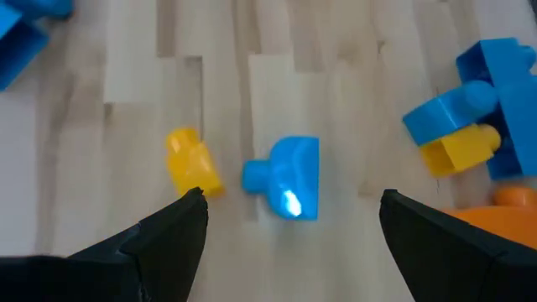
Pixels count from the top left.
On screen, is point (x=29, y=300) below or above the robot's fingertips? below
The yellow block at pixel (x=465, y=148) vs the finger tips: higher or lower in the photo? higher
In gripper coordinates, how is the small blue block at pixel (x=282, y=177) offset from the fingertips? left by 0.1 inches / down by 1.3 inches / forward by 3.6 inches
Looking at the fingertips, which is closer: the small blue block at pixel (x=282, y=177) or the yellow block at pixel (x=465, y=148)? the small blue block
